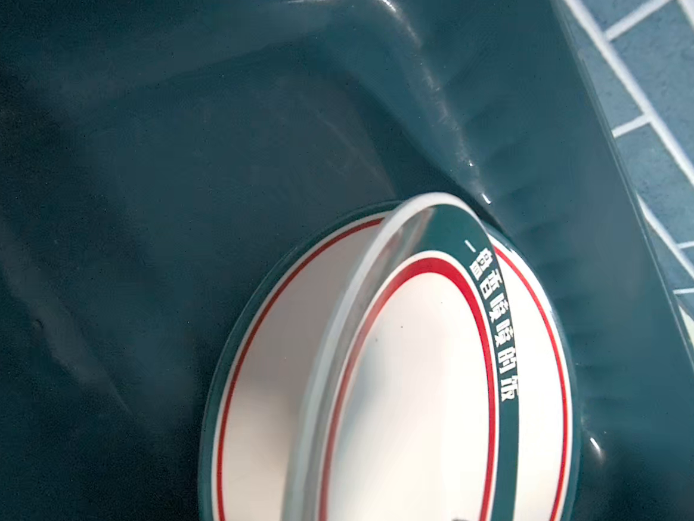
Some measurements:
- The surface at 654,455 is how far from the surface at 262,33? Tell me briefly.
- Just about 29.8 centimetres.
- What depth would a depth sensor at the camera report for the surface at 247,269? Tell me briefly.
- Close to 17.4 centimetres.
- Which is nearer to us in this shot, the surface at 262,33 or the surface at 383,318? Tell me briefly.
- Pretty sure it's the surface at 383,318.
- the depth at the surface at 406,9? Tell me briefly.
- That's 21.9 centimetres.
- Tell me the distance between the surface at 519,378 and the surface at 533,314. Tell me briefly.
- Approximately 3.1 centimetres.
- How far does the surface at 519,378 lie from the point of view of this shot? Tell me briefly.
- Close to 19.2 centimetres.
